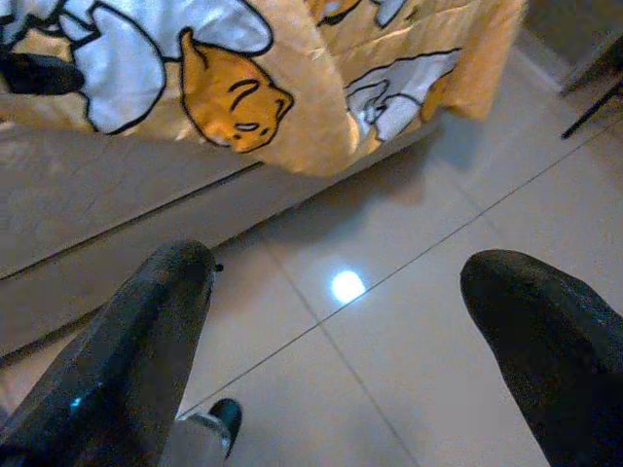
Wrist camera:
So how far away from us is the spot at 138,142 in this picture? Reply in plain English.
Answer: The spot at 138,142 is at a depth of 461 mm.
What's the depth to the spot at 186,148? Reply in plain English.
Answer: From the viewpoint of this photo, the spot at 186,148 is 513 mm away.
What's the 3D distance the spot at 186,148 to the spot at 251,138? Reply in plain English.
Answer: Taking depth into account, the spot at 186,148 and the spot at 251,138 are 90 mm apart.
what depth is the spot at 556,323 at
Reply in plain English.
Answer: The z-distance from the camera to the spot at 556,323 is 69 mm.
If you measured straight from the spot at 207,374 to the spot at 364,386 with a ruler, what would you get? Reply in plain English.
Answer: Straight-line distance, the spot at 207,374 to the spot at 364,386: 306 mm.
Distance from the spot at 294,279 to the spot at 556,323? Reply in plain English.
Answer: The spot at 294,279 lies at a distance from the spot at 556,323 of about 794 mm.
